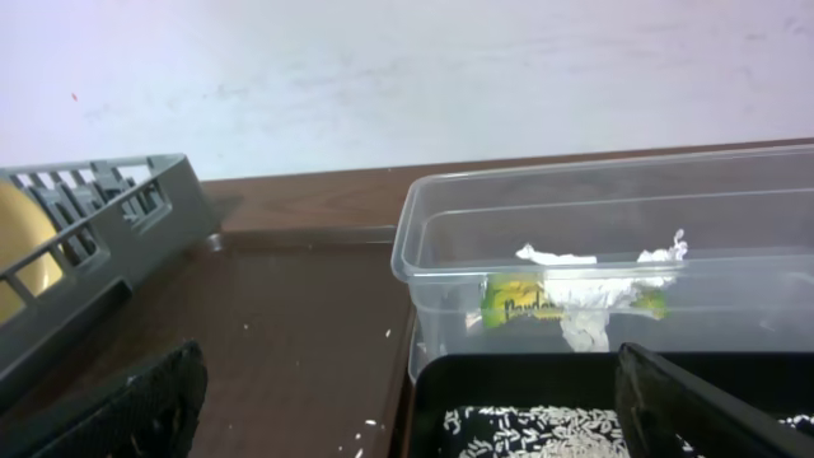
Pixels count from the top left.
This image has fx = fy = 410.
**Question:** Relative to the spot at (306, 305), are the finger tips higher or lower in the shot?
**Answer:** lower

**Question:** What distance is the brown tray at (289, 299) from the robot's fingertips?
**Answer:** 316 mm

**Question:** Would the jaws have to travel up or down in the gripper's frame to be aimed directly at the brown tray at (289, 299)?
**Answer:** down

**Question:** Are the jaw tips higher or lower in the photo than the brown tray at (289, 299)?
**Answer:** lower

